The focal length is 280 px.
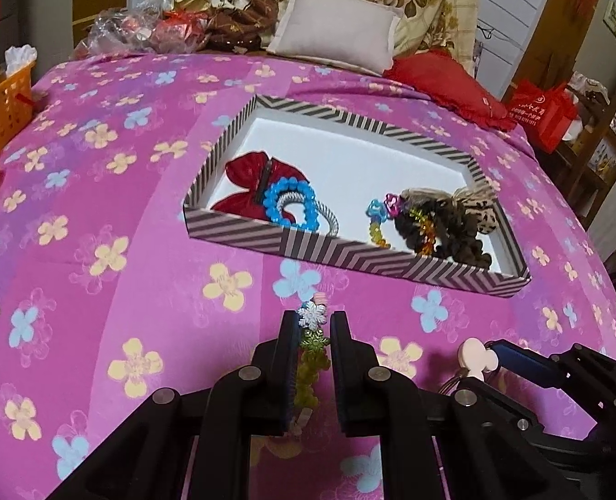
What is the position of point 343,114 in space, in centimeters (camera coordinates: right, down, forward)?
(4.6, -17.9, 33.7)

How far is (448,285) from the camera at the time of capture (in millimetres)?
231

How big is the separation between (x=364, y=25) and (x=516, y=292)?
0.916 meters

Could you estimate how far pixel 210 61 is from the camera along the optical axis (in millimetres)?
507

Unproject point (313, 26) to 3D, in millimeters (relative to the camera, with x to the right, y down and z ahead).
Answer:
(12, -702, 678)

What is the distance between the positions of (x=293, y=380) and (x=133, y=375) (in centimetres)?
12.8

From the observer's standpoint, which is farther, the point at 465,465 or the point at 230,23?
the point at 230,23

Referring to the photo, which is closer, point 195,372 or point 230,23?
point 195,372

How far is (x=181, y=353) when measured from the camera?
0.531 ft

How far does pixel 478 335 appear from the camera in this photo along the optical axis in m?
0.210

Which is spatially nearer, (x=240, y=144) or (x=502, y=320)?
(x=502, y=320)

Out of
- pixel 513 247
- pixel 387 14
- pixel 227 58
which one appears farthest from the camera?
pixel 387 14

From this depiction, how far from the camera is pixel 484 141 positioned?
52.4cm

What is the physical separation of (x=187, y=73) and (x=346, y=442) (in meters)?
0.610

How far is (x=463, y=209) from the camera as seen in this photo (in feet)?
0.886

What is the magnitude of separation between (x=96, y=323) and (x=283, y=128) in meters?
0.307

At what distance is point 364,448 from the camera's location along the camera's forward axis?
0.473 feet

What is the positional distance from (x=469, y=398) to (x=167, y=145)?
35.2cm

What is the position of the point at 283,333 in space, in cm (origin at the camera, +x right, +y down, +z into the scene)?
(-0.9, 3.2, 10.3)

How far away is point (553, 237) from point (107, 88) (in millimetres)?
870

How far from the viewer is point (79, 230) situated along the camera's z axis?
0.196 meters

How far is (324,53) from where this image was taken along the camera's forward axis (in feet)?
2.319

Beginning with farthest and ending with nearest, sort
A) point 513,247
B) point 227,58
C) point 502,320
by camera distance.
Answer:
1. point 227,58
2. point 513,247
3. point 502,320
